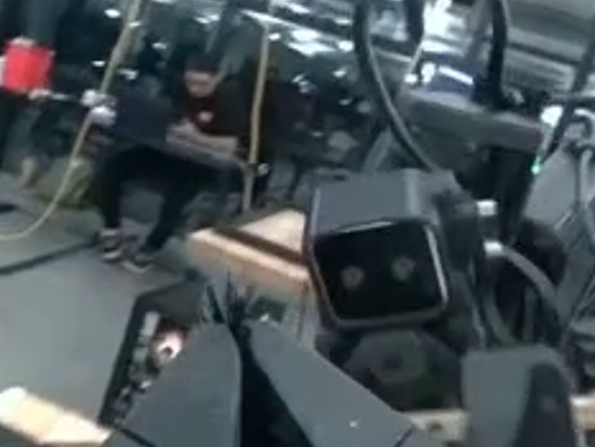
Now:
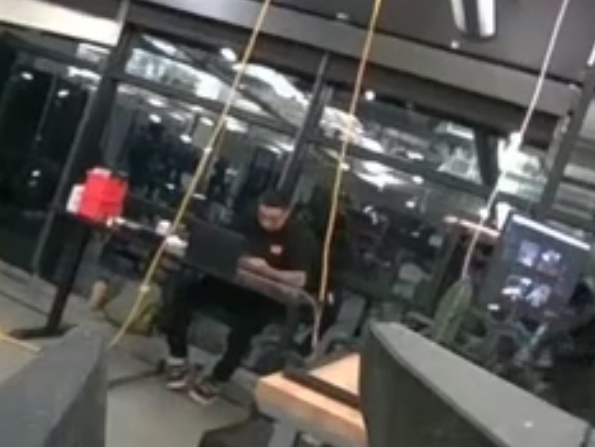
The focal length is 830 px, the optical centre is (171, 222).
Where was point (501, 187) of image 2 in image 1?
[427, 48]
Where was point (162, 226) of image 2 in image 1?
[88, 96]
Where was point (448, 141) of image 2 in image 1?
[376, 5]
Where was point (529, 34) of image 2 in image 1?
out of view
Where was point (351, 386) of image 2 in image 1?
[280, 240]
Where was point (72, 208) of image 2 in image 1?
out of view
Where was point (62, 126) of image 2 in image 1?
out of view
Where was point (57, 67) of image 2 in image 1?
out of view
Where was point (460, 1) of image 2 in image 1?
out of view
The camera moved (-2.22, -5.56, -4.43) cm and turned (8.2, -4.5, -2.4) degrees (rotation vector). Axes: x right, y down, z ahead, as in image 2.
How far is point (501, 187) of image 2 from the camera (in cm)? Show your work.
Same point in image 1: (427, 48)
Lens distortion: small
Without the rotation = (427, 48) rotated by (-8.2, 4.5, 2.4) degrees = (500, 178)
Parallax in y = 178 − 187 = -9 px, too small to triangulate
Estimated depth ≈ 441.2 cm
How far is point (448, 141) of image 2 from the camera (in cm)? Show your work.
Same point in image 1: (376, 5)
Lens distortion: small
Without the rotation = (376, 5) rotated by (-8.2, 4.5, 2.4) degrees = (447, 135)
Parallax in y = 135 − 141 = -6 px, too small to triangulate
Estimated depth ≈ 453.6 cm
